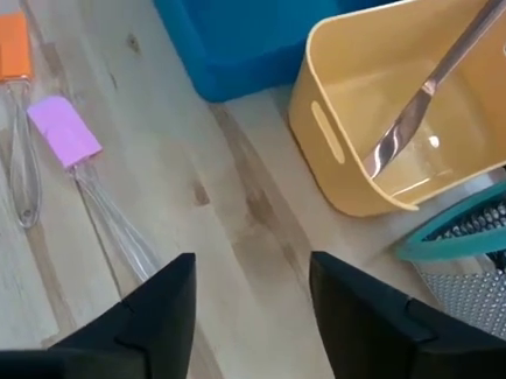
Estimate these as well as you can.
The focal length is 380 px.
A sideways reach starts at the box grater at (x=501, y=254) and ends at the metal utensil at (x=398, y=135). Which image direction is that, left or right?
left
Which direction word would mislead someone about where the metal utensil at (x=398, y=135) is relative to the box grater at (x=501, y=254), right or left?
right
